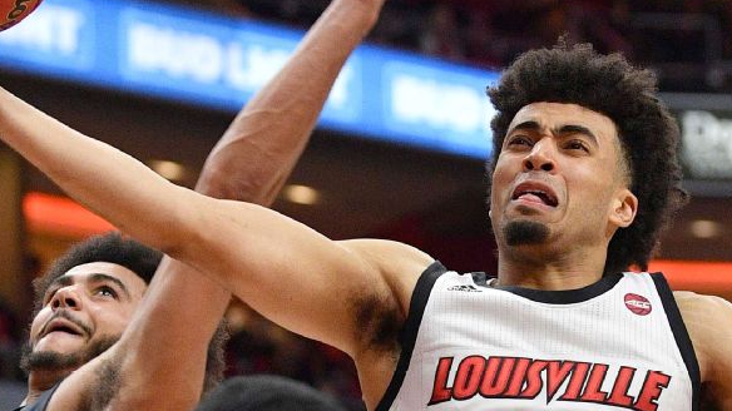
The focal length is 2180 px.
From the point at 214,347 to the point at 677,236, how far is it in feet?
68.4

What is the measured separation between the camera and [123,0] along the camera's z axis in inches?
784

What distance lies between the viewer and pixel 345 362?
2067 cm

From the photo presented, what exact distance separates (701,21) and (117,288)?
17759 millimetres

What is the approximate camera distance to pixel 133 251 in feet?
17.5

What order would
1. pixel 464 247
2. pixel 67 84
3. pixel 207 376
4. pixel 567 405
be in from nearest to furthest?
pixel 567 405, pixel 207 376, pixel 67 84, pixel 464 247

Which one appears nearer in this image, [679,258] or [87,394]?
[87,394]

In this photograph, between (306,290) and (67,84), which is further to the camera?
(67,84)

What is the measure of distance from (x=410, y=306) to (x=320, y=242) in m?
0.27

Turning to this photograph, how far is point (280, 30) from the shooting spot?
20686mm

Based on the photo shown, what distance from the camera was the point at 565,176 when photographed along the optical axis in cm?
466

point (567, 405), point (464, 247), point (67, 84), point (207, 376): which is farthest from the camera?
point (464, 247)

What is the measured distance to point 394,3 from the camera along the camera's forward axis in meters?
22.0

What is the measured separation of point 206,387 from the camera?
5555 millimetres

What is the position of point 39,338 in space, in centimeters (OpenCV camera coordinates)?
(-75, 31, 509)

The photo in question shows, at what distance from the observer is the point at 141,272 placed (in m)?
5.32

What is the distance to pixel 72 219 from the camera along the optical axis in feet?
84.5

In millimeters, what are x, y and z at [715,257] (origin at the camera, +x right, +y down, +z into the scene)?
(4300, 644, 26678)

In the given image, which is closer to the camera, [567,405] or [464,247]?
[567,405]

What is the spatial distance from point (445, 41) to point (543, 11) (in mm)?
1606

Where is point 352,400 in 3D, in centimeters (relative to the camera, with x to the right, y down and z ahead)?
(-11, 166, 1863)

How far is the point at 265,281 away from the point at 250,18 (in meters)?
16.6

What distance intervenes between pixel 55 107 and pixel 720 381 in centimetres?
1639
